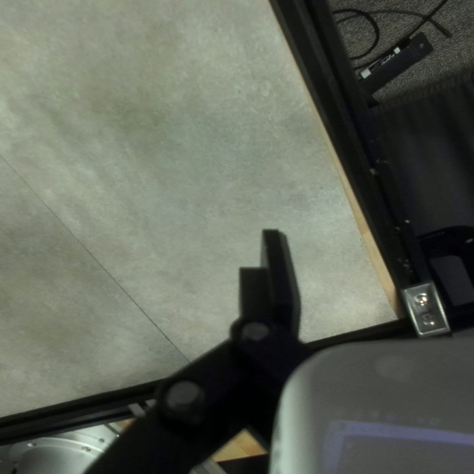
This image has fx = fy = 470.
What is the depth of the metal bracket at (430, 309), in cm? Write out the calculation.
True size ≈ 2.0 cm
Edges: (410, 316), (442, 305)
Size in the image = √((442 - 410)² + (316 - 305)²) = 34 px
Depth = focal length · true size / size in the image = 470 · 2.0 / 34 = 27.6 cm
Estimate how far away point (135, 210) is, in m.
0.278
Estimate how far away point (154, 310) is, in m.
0.333
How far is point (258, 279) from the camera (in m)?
0.138
